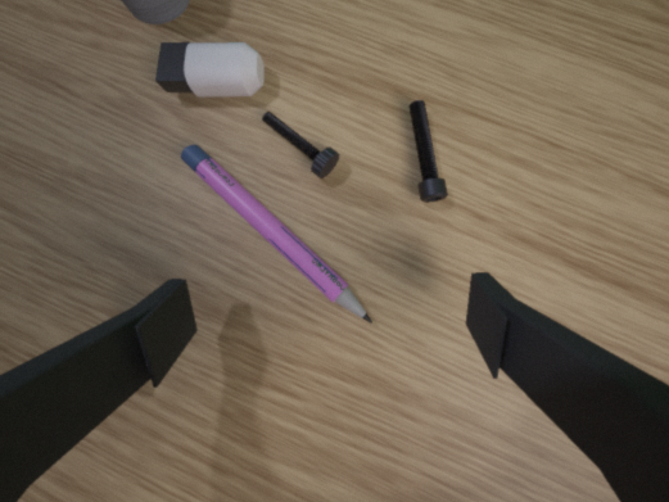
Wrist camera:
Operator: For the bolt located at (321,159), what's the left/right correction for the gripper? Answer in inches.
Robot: left: 0.2 inches
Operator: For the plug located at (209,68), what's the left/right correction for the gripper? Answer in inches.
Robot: left: 2.2 inches
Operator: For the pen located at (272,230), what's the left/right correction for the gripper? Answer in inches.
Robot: left: 1.0 inches
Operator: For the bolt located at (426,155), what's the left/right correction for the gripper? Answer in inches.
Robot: right: 1.6 inches
